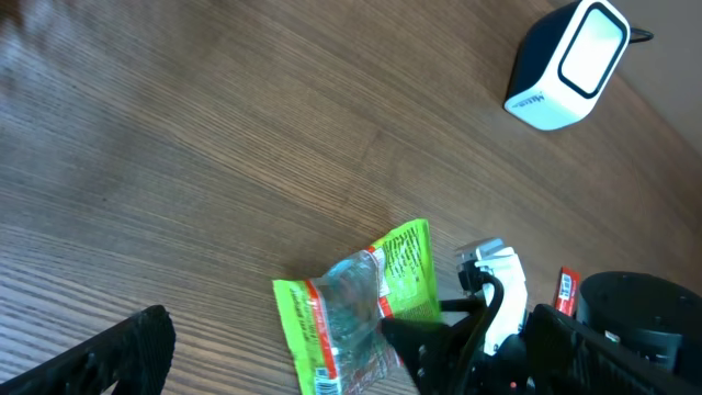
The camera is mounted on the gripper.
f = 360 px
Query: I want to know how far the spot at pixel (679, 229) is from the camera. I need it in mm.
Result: Approx. 607 mm
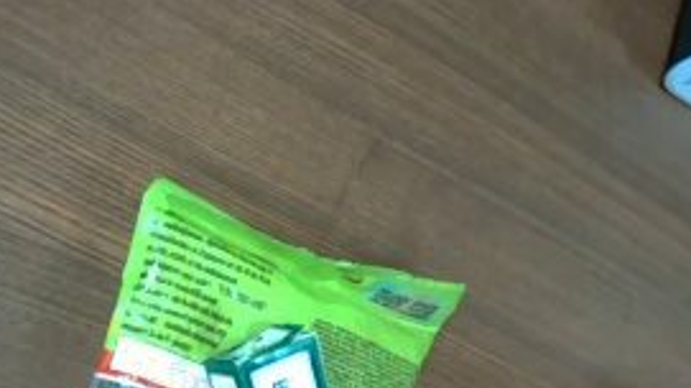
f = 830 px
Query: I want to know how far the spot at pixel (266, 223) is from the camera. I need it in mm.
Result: Approx. 337 mm
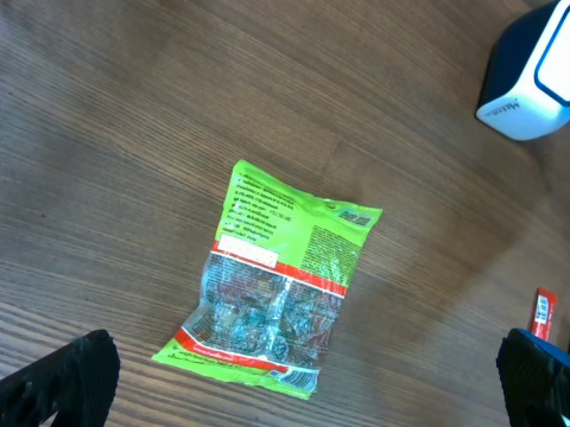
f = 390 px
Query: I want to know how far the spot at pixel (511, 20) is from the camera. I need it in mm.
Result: Approx. 440 mm
